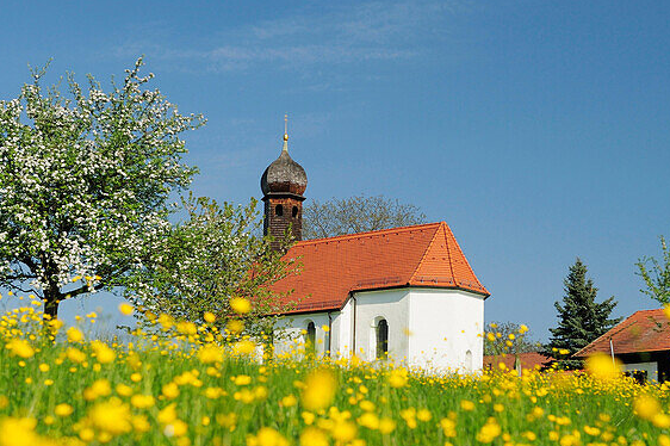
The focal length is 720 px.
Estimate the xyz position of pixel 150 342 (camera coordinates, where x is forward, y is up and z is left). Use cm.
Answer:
(711, -118, 179)

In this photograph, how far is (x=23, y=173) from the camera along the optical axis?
25.6m

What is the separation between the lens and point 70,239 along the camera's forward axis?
25.8 m

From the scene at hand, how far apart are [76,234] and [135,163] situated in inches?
142

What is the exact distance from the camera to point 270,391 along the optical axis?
16.5ft

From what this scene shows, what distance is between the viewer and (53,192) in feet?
86.2

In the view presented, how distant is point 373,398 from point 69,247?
2201 centimetres

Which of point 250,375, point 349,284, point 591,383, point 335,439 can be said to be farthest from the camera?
point 349,284

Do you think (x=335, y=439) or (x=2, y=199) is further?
(x=2, y=199)

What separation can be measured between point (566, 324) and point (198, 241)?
28.5 metres

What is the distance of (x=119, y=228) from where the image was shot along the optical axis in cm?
2582

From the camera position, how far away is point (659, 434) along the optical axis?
4.92 m

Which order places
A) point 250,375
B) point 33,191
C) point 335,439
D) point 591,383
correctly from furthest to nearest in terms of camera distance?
point 33,191, point 591,383, point 250,375, point 335,439

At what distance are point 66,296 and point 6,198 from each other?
13.1ft

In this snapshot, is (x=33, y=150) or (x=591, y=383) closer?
(x=591, y=383)

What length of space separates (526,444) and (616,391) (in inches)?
214

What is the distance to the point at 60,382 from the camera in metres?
5.16

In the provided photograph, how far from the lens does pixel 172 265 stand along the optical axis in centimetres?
2689

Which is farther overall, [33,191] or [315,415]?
[33,191]

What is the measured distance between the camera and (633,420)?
5.67 meters

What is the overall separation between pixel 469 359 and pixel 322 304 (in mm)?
8294

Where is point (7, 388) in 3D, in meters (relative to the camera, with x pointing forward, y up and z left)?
(5.02, -1.13, 2.22)

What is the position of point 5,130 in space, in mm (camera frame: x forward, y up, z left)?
(26855, 3334, 11928)
